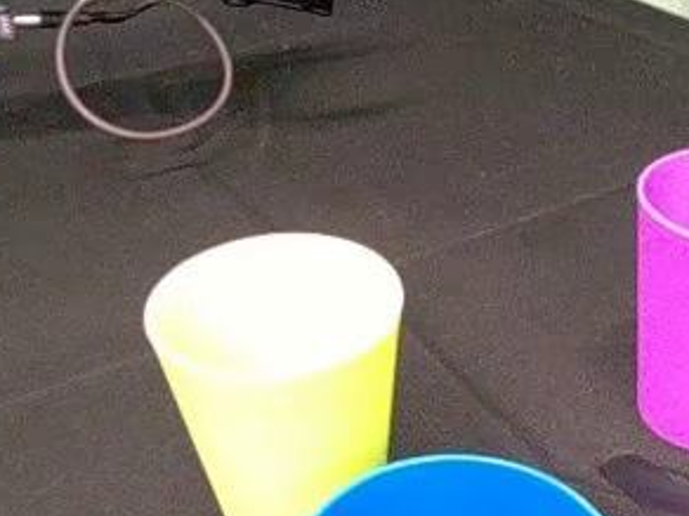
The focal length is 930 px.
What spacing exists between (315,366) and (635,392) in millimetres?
157

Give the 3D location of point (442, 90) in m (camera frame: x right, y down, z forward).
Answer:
(0.058, -0.096, 0.558)

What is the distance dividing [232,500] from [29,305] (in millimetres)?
182

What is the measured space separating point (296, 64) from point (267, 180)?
155 millimetres

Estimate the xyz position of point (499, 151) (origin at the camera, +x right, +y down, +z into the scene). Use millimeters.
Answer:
(79, -53, 483)

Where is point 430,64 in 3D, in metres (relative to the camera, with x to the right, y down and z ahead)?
(0.054, -0.117, 0.592)

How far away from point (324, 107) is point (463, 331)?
0.230 meters

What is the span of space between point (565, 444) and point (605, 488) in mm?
23

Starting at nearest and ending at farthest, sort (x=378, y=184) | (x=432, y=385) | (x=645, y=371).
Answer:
1. (x=645, y=371)
2. (x=432, y=385)
3. (x=378, y=184)

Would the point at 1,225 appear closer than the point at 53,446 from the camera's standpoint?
No

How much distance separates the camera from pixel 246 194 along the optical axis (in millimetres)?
461

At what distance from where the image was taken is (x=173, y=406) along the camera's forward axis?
32.7 cm

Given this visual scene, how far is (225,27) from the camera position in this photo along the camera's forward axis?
67.1 centimetres

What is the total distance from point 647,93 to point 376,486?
422mm

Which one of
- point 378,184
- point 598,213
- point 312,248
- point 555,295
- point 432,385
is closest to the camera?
point 312,248

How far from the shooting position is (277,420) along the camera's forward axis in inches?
8.34

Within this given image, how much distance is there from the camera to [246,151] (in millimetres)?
500

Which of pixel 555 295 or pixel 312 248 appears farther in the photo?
pixel 555 295

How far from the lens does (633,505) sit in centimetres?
27.1

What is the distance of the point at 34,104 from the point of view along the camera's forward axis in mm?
574

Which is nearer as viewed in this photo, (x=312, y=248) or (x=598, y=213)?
(x=312, y=248)

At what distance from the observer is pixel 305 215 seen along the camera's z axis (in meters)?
0.439

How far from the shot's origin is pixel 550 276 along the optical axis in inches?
15.06
